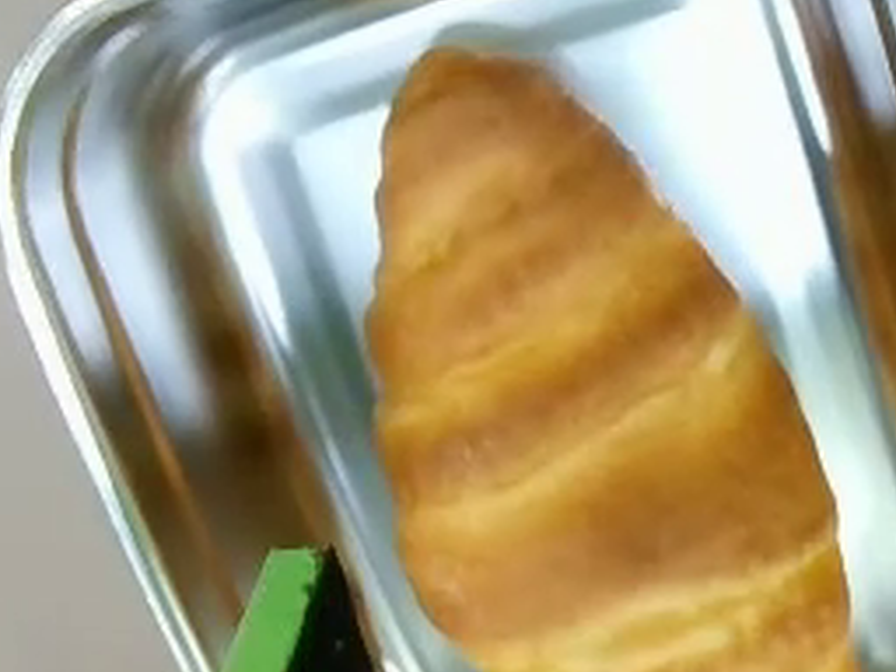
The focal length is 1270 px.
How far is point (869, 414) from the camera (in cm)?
21.9
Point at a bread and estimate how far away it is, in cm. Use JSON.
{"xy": [610, 435], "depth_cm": 17.7}
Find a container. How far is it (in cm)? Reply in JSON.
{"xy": [110, 117], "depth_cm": 17.5}
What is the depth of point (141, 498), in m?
0.171
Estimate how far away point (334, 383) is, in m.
0.216
